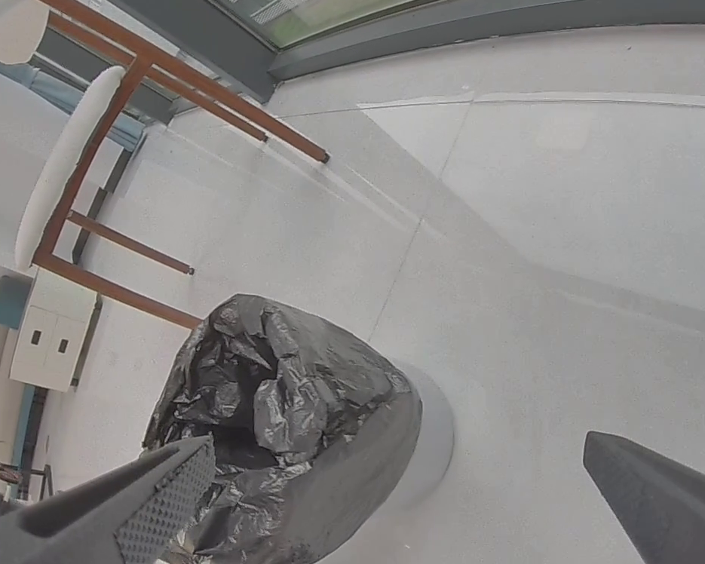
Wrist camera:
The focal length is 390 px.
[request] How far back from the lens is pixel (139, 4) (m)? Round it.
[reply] 0.79 meters.
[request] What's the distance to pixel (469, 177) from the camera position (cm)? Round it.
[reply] 51 centimeters.
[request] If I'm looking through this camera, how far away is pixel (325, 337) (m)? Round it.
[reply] 0.29 meters.
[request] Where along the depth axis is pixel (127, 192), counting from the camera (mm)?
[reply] 2274 millimeters.
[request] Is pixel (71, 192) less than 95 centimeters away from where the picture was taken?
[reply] Yes.
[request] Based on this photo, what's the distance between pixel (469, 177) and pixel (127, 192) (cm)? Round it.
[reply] 241 centimeters.
